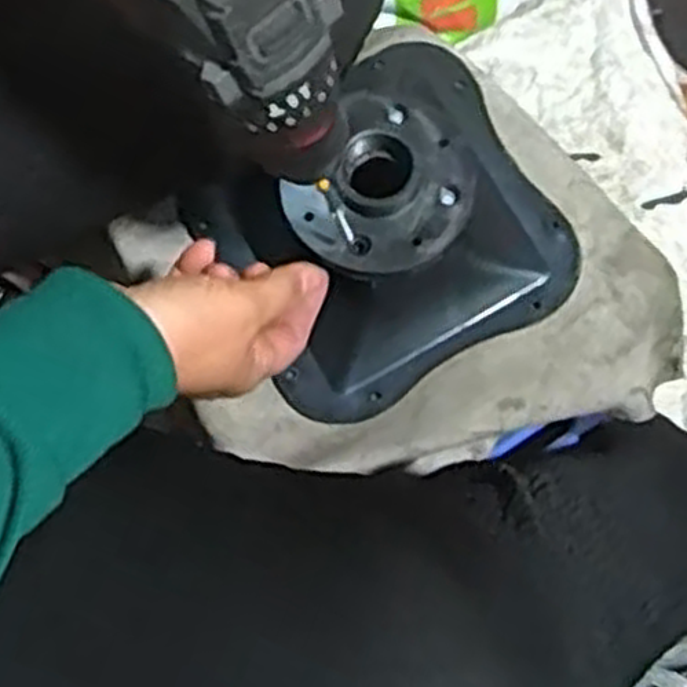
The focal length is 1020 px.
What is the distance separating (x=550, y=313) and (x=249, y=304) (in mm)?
201

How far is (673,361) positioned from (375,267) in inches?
9.09

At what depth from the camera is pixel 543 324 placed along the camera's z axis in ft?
1.856

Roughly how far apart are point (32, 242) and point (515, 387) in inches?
10.35

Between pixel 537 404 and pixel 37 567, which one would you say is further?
pixel 537 404

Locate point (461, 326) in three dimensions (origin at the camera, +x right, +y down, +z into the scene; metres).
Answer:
(0.065, -0.009, 0.562)

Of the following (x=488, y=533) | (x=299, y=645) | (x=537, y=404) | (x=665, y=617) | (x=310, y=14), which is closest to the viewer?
(x=310, y=14)

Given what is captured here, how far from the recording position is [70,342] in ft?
1.254

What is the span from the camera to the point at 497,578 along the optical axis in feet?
1.224

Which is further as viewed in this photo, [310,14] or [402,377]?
[402,377]

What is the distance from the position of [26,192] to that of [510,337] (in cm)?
26.3

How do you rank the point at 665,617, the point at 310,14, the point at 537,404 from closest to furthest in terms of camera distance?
the point at 310,14 → the point at 665,617 → the point at 537,404

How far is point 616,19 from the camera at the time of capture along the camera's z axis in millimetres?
862

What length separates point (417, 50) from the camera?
60.6 cm

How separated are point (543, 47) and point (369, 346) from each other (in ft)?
1.416

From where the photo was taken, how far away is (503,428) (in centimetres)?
54.2

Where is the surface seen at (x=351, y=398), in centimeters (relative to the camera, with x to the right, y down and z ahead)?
(0.5, 3.0, 55.7)

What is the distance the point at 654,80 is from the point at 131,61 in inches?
21.29

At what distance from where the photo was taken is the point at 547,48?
86.7 centimetres

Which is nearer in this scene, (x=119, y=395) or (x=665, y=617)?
(x=119, y=395)

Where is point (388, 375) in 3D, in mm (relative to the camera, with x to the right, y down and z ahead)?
(25, 17, 562)

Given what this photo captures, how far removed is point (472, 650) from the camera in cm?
34.9

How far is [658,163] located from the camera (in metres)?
0.828
